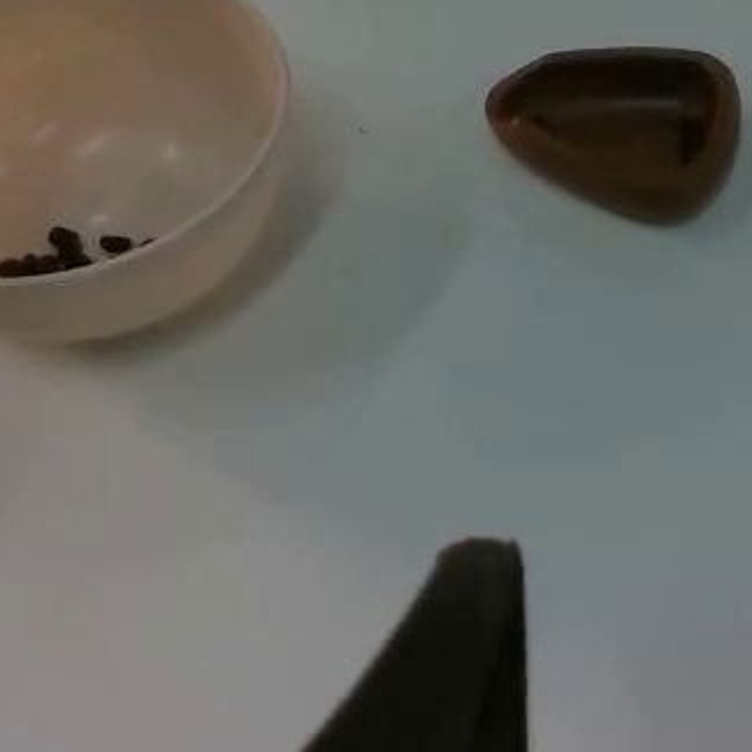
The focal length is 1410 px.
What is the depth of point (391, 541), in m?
0.428
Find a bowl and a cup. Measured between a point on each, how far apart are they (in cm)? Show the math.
Bowl: at (73, 142), depth: about 51.9 cm
Cup: at (618, 128), depth: about 52.5 cm
Gap in the image plane: about 19.9 cm
Depth gap = 52.5 - 51.9 = 0.6 cm
Total distance = sqrt(gap in the image plane^2 + depth gap^2) = sqrt(19.9^2 + 0.6^2) = 19.9 cm
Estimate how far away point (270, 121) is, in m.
0.479
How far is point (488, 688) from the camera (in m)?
0.091
